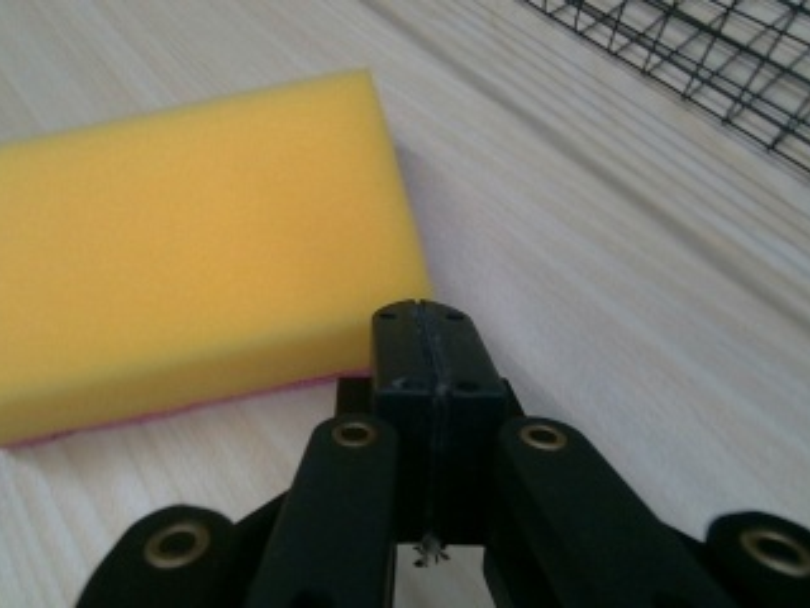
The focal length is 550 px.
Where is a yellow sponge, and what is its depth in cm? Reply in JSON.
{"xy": [173, 249], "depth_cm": 11.7}
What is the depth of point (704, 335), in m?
0.127
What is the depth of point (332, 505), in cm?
5.8
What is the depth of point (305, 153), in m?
0.125
